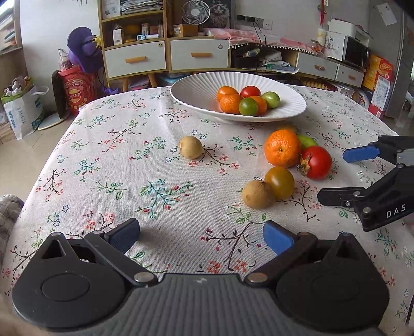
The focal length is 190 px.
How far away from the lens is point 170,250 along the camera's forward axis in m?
0.136

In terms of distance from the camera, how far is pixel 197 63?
1.033m

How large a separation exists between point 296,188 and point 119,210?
174 mm

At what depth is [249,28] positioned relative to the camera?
1.107 m

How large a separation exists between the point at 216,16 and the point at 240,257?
1.482 m

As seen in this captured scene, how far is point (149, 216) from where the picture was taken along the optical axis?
159 millimetres

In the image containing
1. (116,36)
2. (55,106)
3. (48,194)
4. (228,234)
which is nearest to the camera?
(228,234)

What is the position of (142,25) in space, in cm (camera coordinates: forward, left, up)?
(89.6, 37.0, 94.9)

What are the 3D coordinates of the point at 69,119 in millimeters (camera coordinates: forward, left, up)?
(1040, 891, 384)

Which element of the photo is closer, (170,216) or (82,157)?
(170,216)

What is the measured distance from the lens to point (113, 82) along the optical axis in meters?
1.033

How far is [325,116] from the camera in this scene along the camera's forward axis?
12.74 inches

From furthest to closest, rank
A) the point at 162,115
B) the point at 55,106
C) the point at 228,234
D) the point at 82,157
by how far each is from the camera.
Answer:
the point at 55,106 → the point at 162,115 → the point at 82,157 → the point at 228,234

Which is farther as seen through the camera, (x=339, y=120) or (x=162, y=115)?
(x=339, y=120)

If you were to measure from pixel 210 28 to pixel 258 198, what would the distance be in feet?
4.221

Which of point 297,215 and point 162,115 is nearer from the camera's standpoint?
point 297,215

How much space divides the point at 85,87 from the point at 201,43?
78.7 cm

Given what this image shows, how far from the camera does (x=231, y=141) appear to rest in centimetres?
23.9

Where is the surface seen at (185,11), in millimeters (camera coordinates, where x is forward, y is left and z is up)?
(869, 95, 1033)

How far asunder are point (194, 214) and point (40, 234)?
0.510ft

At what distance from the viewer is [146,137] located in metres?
0.245

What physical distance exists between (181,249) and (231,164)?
0.361ft

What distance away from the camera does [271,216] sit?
0.519ft
